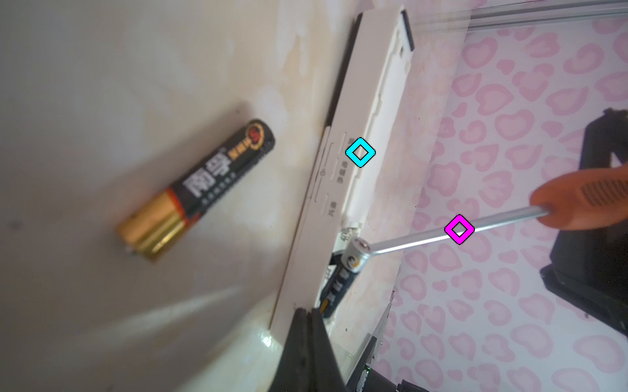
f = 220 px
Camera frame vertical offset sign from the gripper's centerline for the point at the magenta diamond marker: up
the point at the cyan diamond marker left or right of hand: right
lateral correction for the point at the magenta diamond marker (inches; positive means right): +4
